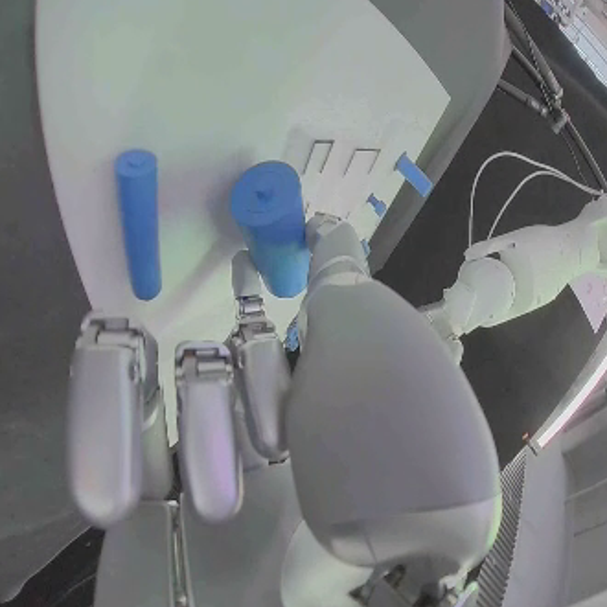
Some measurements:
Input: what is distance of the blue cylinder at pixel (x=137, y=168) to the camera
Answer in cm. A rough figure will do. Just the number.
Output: 6
